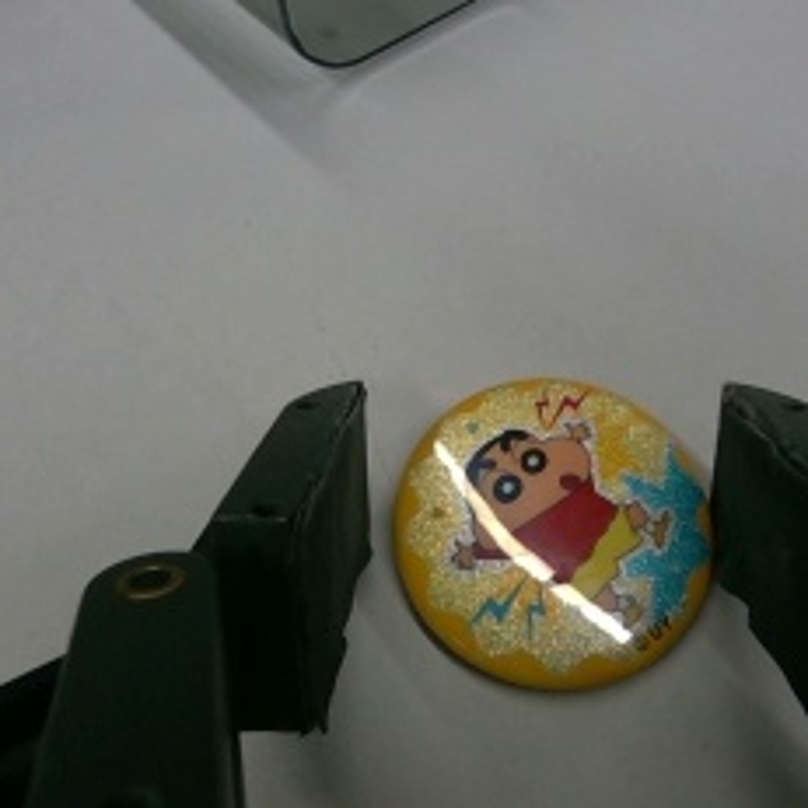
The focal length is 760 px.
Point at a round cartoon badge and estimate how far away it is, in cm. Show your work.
Pixel: (554, 526)
Opposite edges: (397, 533), (708, 533)
Apparent size = 708 − 397 = 311 px
Actual size ≈ 4.1 cm
Distance = focal length × actual size ÷ apparent size = 760 × 4.1 ÷ 311 = 10.0 cm
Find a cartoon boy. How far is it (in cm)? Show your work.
Pixel: (526, 470)
Opposite edges: (467, 477), (662, 544)
Apparent size = √((662 − 467)² + (544 − 477)²) = 206 px
Actual size ≈ 2.7 cm
Distance = focal length × actual size ÷ apparent size = 760 × 2.7 ÷ 206 = 10.0 cm
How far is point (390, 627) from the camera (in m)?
0.101
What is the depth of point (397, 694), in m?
0.097
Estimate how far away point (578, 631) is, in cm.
9.6
